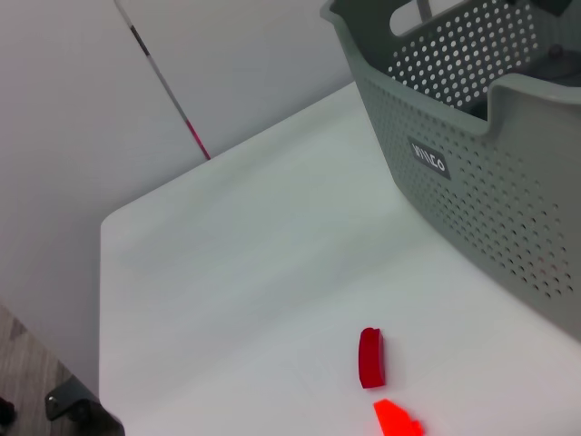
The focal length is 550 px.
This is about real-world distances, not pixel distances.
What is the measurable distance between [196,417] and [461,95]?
16.26 inches

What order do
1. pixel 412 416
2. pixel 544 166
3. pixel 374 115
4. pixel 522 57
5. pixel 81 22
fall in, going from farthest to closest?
pixel 81 22
pixel 522 57
pixel 374 115
pixel 412 416
pixel 544 166

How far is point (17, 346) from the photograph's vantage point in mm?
2163

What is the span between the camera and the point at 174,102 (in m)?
0.799

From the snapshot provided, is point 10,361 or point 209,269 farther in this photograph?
point 10,361

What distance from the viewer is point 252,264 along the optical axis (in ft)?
1.877

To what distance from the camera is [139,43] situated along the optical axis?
0.744 m

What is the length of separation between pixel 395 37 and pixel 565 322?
12.58 inches

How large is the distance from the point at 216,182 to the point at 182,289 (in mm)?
215

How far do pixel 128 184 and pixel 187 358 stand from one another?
412 millimetres

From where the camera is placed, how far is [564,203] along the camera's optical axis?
0.277m

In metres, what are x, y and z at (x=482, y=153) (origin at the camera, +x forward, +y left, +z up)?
(0.322, -0.109, 0.039)

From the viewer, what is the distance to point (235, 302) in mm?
534

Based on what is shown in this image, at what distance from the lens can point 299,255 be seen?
0.552m

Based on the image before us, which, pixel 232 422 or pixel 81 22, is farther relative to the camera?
pixel 81 22

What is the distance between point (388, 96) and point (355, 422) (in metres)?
0.238

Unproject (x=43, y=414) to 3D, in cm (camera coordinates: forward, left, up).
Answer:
(176.5, 80.5, -61.8)

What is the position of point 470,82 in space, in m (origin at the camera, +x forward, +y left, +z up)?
(0.584, -0.184, 0.146)

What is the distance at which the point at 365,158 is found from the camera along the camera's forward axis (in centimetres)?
64.6

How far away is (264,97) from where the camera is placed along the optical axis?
83.6 centimetres

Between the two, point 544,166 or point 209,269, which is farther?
point 209,269

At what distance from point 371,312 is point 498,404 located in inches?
5.09

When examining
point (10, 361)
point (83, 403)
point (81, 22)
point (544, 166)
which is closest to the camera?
point (544, 166)
